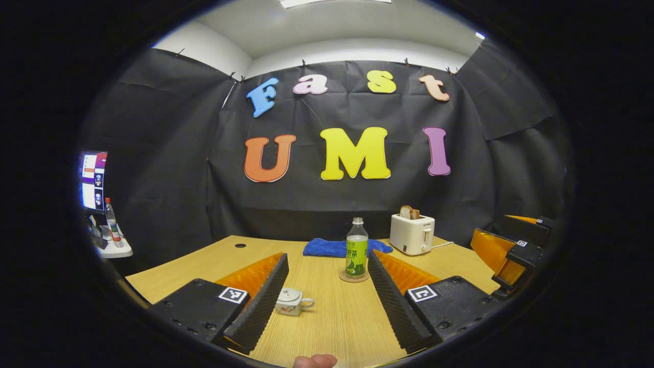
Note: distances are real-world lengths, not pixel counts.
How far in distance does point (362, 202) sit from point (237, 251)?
62.1cm

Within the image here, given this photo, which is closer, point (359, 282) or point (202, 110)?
point (359, 282)

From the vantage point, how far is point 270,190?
0.806m

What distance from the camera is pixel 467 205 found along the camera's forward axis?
0.563 meters

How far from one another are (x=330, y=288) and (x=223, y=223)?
78.9 centimetres

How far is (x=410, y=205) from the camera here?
0.711 m

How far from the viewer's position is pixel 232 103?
86.9 centimetres

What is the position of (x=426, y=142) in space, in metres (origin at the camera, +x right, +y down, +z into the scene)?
(0.514, -0.268, 0.706)

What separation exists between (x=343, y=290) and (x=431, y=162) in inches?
29.03

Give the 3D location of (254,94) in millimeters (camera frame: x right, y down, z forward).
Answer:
(-510, -737, 883)

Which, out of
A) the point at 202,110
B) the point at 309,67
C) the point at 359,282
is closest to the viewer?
the point at 359,282

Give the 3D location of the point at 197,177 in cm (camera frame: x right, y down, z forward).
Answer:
(-76.2, -6.8, 73.5)

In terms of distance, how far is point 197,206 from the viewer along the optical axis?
720mm

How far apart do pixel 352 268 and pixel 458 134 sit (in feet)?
2.984

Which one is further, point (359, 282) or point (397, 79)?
point (397, 79)

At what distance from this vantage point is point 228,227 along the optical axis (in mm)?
820

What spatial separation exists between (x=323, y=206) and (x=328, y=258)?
0.938 feet

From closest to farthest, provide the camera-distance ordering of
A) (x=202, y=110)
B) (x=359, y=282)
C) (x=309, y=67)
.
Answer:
1. (x=359, y=282)
2. (x=202, y=110)
3. (x=309, y=67)

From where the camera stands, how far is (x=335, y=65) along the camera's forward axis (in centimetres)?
83.7

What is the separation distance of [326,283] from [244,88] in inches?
55.22

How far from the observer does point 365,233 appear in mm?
401

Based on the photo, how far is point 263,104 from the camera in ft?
2.862

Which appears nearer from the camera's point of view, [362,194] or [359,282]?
[359,282]
